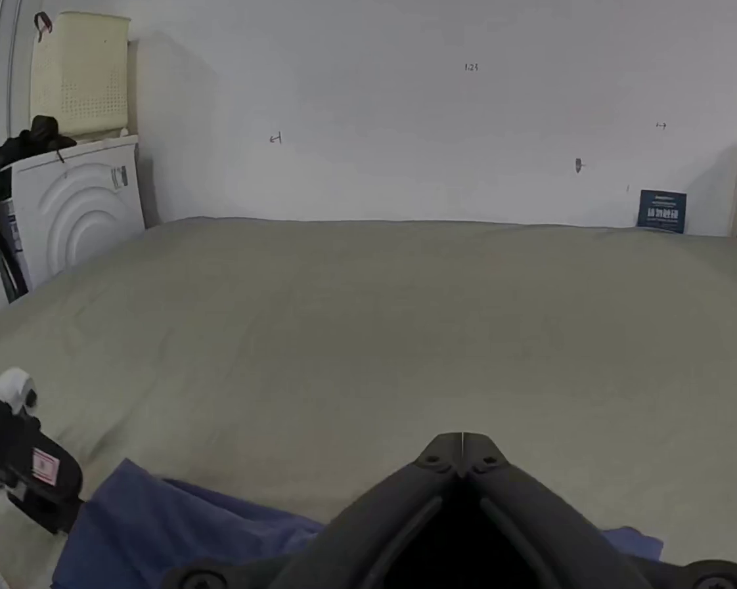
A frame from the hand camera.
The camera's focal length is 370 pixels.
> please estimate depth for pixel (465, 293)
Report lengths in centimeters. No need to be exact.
59 cm
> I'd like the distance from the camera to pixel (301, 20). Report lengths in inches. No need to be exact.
40 in
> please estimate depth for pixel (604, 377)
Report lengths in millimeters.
351 mm
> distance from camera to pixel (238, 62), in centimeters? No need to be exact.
112 cm
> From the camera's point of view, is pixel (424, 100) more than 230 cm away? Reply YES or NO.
NO
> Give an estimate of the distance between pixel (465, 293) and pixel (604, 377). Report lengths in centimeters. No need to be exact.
28 cm
